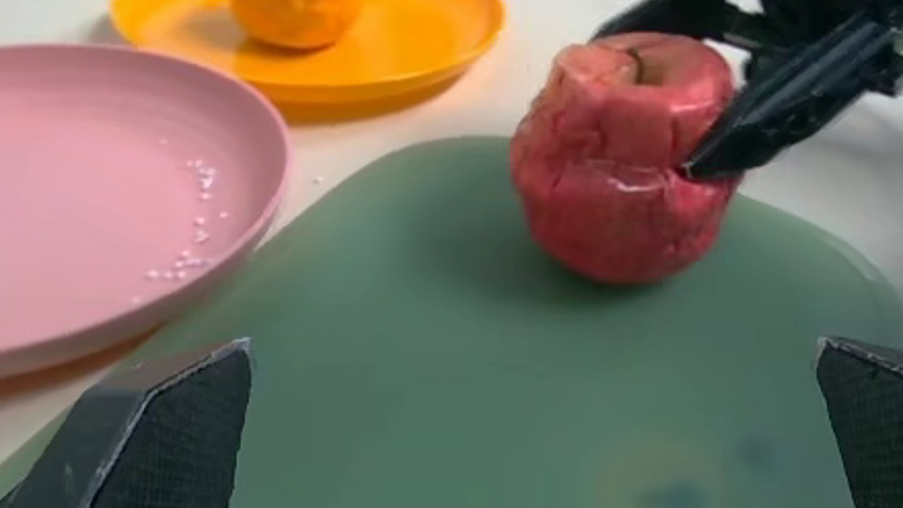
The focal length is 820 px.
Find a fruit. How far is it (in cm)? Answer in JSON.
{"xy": [628, 103], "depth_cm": 23.0}
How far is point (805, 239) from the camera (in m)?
0.301
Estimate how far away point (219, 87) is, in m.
0.327
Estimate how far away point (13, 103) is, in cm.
33.1
